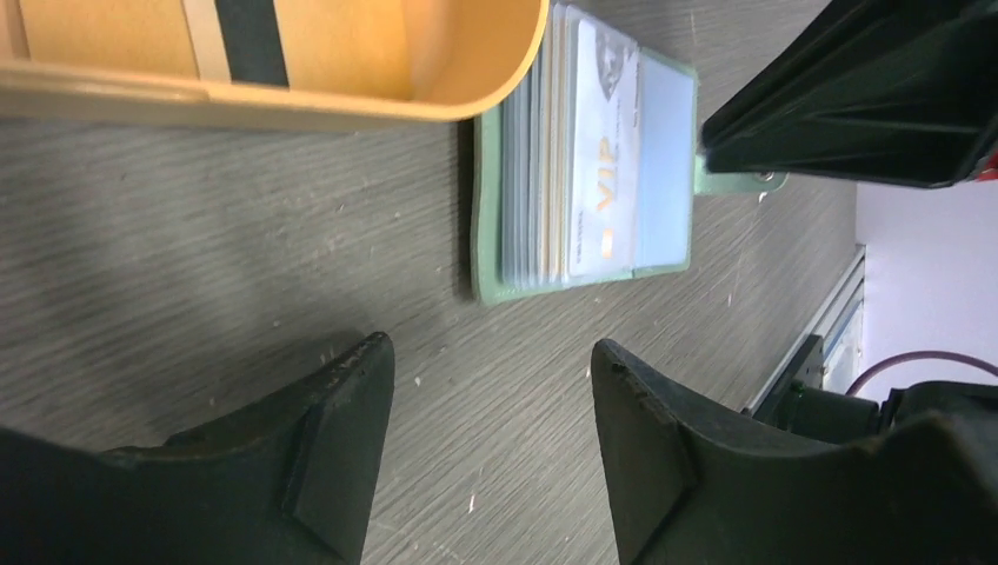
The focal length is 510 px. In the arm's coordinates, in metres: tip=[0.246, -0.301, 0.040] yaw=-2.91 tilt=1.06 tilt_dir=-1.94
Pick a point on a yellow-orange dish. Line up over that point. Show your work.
Yellow-orange dish: at (271, 100)
Spot straight below the gripper: (434, 335)
Offset right in the image: about -0.069 m
Offset up in the image: about 0.053 m
Image right, in the arm's axes = (cos(yaw), sin(yaw)) = (cos(-2.91), sin(-2.91)) = (-0.973, -0.230)
Image up, in the arm's axes = (-sin(yaw), cos(yaw)) = (0.230, -0.973)
Move = offset right * image right + offset up * image up = -0.069 * (-0.973, -0.230) + 0.053 * (0.230, -0.973) = (0.079, -0.036) m
Target = tip + move = (0.246, -0.301) + (0.079, -0.036) = (0.325, -0.337) m
Length of the move = sqrt(0.079^2 + (-0.036)^2) = 0.087 m
Lined up already (within 0.02 m)? 0.087 >= 0.02, so no
